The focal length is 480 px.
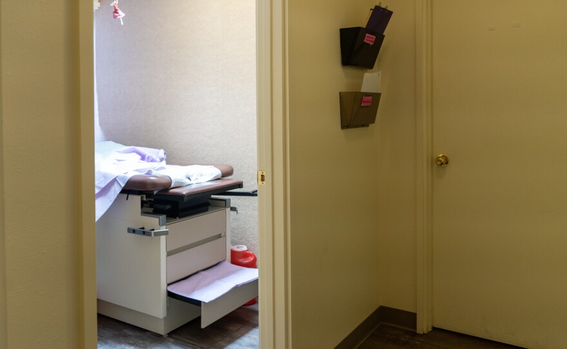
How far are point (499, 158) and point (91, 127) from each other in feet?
6.91

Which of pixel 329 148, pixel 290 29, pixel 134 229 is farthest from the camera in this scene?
pixel 134 229

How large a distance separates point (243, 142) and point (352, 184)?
1.18 meters

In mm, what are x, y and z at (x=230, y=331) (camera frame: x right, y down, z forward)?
(-311, 917, 2795)

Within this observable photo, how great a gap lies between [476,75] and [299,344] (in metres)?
1.66

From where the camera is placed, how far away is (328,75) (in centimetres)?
219

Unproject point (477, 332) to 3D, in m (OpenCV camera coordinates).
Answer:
(1.07, 0.87, 2.64)

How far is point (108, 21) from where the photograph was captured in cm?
400

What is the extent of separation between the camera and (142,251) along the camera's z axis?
2.69 metres

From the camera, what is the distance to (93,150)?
3.79 ft

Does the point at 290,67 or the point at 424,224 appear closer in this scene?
the point at 290,67

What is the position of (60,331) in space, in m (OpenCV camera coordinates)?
(-0.51, 0.36, 1.09)

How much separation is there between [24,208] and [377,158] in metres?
2.14

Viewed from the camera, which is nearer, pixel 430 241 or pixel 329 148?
pixel 329 148

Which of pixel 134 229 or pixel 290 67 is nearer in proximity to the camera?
pixel 290 67

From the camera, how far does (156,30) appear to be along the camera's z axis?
374 centimetres

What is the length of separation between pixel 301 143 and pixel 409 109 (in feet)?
3.18

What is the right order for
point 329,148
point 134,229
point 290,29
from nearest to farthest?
point 290,29 → point 329,148 → point 134,229

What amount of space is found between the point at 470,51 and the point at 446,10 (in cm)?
26

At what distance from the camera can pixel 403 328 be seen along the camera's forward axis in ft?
9.20

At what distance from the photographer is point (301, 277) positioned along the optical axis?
2.04m

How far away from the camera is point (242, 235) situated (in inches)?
137

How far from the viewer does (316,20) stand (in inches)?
81.6
